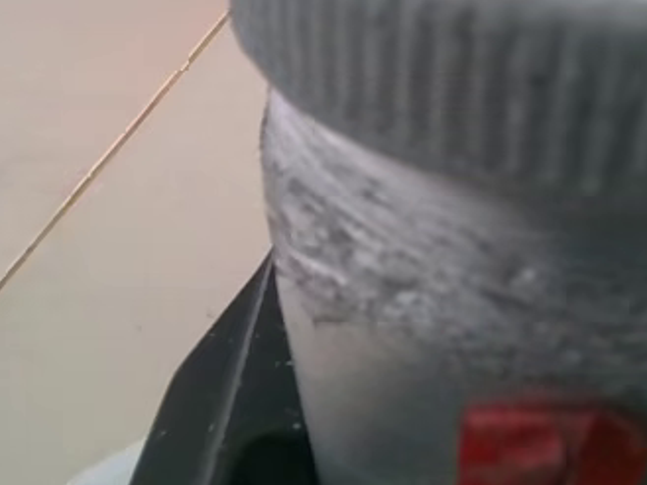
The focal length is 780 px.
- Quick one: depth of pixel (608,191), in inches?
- Around 1.9 inches
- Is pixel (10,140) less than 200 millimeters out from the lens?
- No
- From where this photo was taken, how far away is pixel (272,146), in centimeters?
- Around 6.5 centimeters
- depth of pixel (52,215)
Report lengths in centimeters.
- Around 39.9 centimeters
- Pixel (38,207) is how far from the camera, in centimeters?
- Around 40.6 centimeters
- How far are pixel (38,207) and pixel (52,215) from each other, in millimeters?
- Around 13 millimeters
